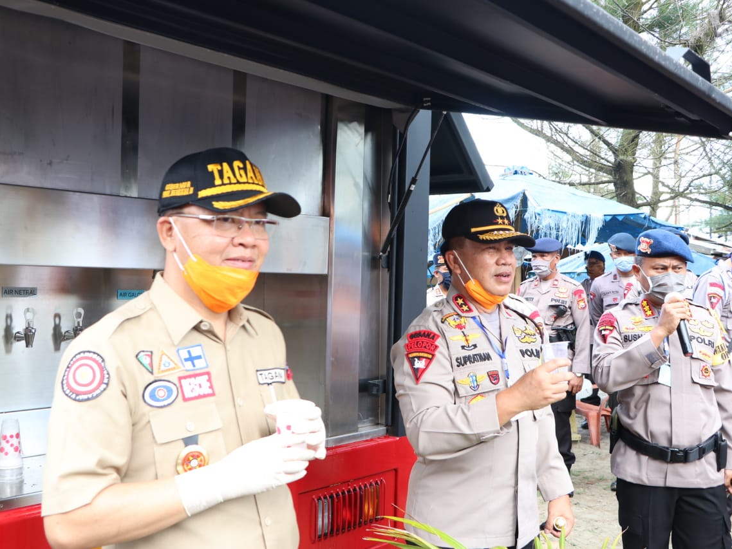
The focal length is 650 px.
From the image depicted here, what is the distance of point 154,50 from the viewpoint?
2.86 metres

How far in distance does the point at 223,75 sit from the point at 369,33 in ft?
3.57

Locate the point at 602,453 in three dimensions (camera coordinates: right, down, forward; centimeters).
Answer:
(274, 207, 747)

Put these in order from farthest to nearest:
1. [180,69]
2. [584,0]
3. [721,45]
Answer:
[721,45], [180,69], [584,0]

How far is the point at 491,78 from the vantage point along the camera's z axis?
256 centimetres

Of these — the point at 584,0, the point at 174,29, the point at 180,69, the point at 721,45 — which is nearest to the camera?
the point at 584,0

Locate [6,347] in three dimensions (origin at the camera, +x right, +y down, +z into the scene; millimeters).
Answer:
(-1558, 315, 2850)

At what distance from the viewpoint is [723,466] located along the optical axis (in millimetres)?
3176

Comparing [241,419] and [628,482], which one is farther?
[628,482]

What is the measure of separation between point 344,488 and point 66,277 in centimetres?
161

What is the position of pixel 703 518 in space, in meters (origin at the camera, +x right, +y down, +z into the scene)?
(1.65, 1.19, 3.13)

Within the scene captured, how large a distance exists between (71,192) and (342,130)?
133cm

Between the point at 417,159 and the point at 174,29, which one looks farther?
the point at 417,159

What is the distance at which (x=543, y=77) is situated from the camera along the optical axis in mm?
2509

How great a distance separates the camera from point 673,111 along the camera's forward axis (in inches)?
100

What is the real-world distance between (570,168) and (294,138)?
1231cm

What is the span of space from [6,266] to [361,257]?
5.31 feet

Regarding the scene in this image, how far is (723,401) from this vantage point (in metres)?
3.30

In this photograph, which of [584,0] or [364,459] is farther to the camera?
[364,459]

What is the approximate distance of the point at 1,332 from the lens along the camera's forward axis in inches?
112

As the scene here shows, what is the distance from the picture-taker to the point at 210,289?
1.84m

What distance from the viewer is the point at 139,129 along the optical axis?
2863 millimetres

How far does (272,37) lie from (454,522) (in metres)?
1.87
